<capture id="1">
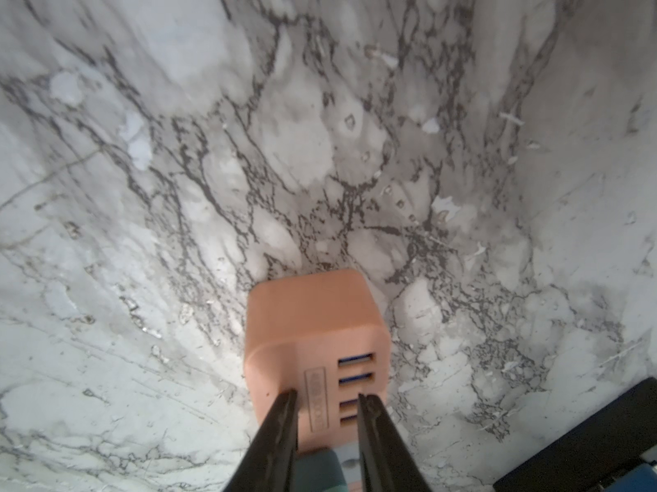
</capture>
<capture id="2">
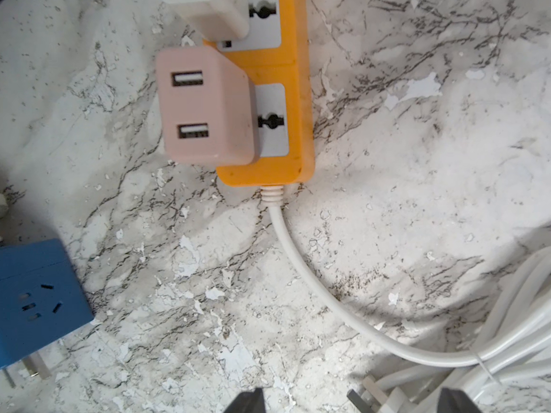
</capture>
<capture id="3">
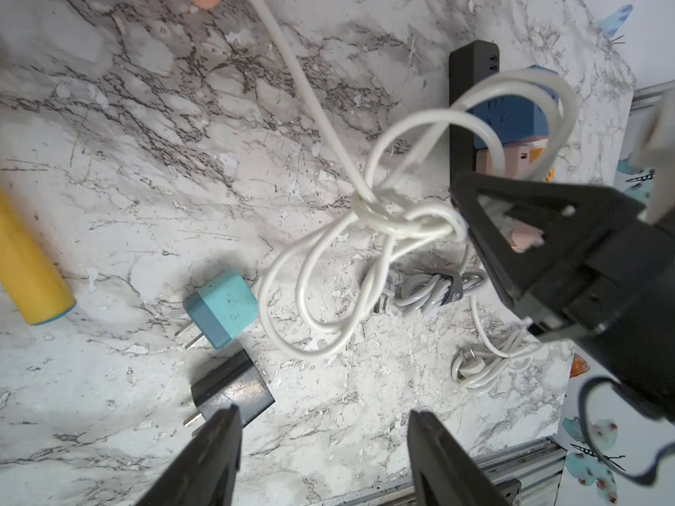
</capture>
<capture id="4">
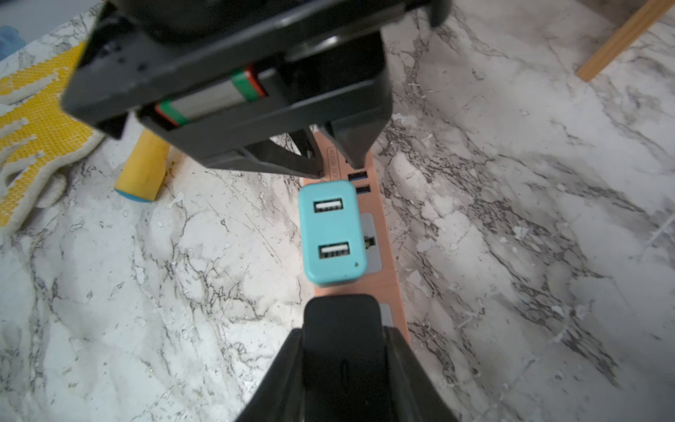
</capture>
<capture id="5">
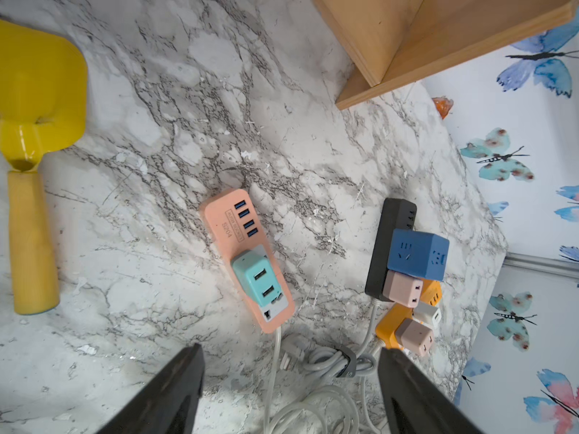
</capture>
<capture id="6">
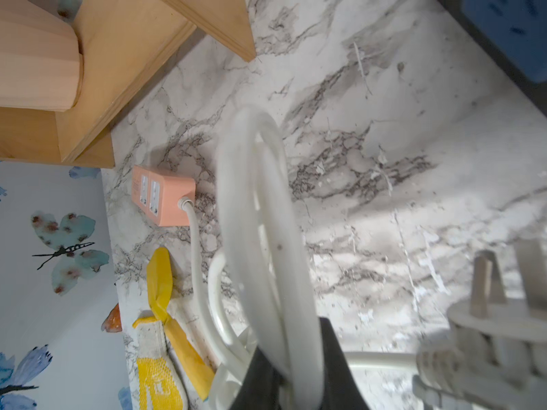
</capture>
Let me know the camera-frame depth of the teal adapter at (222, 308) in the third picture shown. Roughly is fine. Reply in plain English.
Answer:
I'd say 9 inches.
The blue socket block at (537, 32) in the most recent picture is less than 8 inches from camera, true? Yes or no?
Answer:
Yes.
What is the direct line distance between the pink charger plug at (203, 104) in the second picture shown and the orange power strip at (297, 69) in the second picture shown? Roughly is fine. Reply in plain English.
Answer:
My estimate is 2 inches.
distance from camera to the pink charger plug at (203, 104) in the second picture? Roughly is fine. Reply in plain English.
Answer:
The depth is 5 inches.
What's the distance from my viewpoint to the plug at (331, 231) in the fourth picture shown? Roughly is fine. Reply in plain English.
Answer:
Close to 4 inches.
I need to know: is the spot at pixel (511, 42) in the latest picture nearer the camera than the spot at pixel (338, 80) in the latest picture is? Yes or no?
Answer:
Yes.
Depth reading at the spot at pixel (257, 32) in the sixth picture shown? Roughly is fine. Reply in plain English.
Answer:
10 inches or so.
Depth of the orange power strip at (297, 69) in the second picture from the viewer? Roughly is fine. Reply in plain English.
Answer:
Around 7 inches.
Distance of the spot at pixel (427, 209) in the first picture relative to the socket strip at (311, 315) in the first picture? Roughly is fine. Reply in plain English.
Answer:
That's roughly 2 inches.
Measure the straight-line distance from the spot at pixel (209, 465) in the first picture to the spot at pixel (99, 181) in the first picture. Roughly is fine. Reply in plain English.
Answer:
6 inches or so.
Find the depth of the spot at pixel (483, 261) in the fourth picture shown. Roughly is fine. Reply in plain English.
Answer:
I'd say 6 inches.
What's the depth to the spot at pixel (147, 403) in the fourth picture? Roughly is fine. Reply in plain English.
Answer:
Around 6 inches.
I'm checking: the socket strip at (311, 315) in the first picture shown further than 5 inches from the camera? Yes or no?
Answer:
No.
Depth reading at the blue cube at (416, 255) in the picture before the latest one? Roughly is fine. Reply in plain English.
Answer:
Maybe 13 inches.
